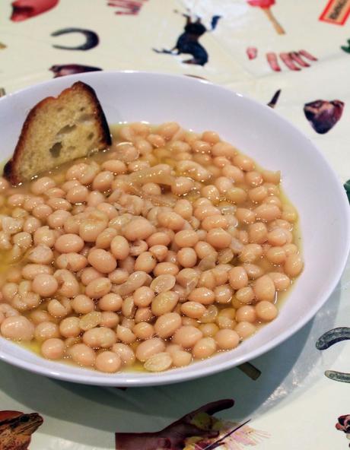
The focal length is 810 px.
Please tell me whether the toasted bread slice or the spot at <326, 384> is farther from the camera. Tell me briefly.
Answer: Farther: the toasted bread slice
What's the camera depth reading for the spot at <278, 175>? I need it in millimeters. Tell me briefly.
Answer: Maybe 470 mm.
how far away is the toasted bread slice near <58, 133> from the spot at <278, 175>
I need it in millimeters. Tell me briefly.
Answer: Just about 130 mm.
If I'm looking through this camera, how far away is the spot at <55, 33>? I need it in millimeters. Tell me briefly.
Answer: I'd estimate 598 mm.
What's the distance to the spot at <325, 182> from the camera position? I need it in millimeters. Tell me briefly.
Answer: Approximately 438 mm.
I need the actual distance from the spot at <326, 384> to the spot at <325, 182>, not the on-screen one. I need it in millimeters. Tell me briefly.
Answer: Estimated: 111 mm.
